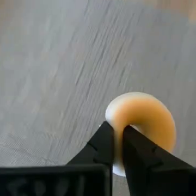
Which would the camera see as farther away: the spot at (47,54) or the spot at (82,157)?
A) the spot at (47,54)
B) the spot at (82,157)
A
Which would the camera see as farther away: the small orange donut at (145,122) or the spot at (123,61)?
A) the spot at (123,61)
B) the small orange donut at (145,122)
A
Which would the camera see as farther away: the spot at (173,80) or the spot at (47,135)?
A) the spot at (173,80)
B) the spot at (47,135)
A
